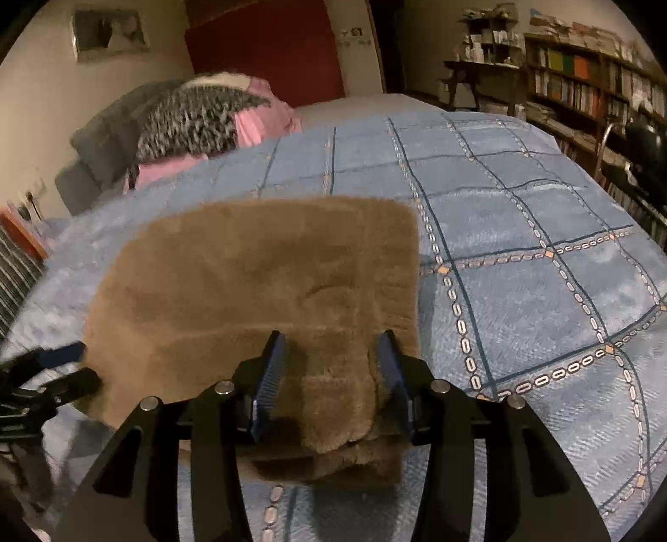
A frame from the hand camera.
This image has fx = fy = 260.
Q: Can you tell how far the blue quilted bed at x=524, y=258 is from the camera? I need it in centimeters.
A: Roughly 21.0 cm from the viewpoint.
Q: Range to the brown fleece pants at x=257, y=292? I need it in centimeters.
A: About 16.2 cm from the camera.
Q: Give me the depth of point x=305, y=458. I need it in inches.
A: 3.5 in, roughly.
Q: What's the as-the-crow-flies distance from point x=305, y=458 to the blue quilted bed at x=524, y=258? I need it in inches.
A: I get 10.0 in.
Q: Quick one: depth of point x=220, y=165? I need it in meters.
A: About 0.544 m from the camera.
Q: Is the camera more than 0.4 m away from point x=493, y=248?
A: No.
